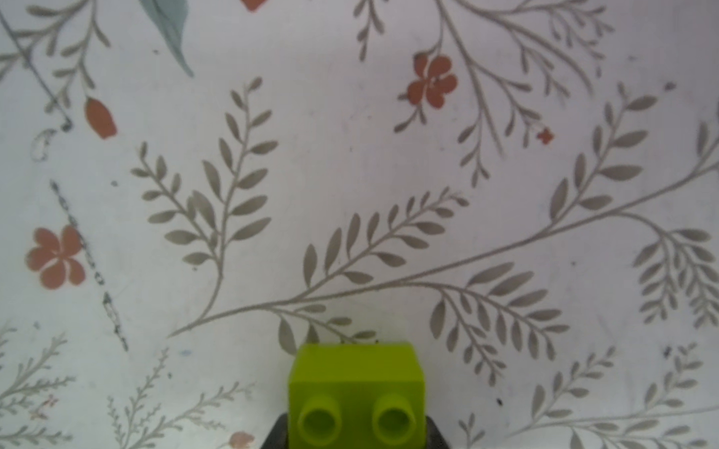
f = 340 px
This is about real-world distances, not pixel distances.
### Please compute the straight-line distance between the spot at x=103, y=41 and the spot at x=76, y=198. Round it.
Around 4 cm

### Please compute the straight-line distance between the spot at x=195, y=101 and the spot at x=341, y=133. Round it.
Around 4 cm

### Please compute the straight-line distance between the spot at x=191, y=146 and the spot at x=303, y=107. Round it.
Around 3 cm

### does the spot at x=103, y=41 exceed 4.5 cm in distance from the camera
True or false?
True

### For this image, determine the depth of the spot at x=76, y=198. Round it.
Around 9 cm

### How far into the scene is the spot at x=195, y=101, counting from the camera? Round it.
Around 9 cm

